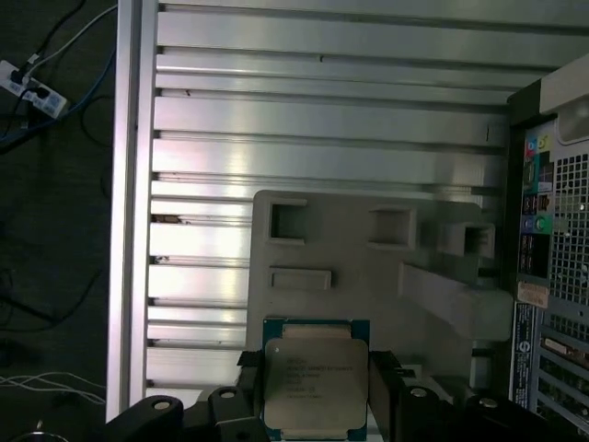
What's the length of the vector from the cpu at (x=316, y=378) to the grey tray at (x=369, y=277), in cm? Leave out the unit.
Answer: 20.9
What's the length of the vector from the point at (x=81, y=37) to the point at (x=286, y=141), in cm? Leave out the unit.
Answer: 113.6
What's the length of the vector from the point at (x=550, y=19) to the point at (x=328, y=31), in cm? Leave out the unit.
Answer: 21.5
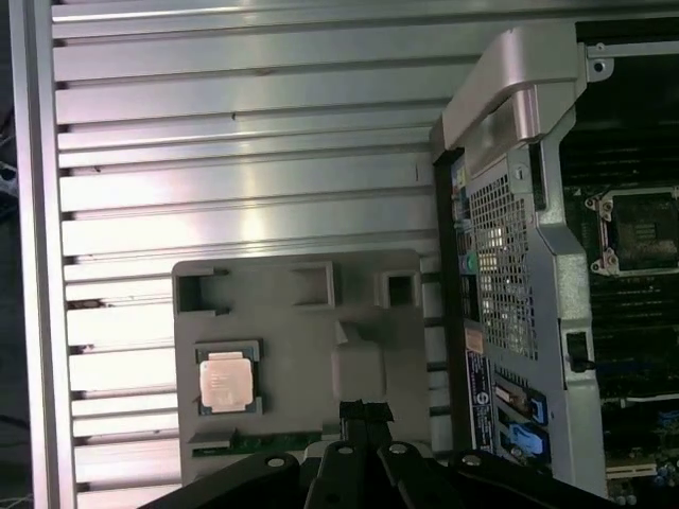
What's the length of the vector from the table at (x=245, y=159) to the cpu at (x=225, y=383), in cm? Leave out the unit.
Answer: 19.5
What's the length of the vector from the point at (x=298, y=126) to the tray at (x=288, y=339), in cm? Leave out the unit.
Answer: 19.0
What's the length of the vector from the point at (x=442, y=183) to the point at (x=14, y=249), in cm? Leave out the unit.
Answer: 127.8
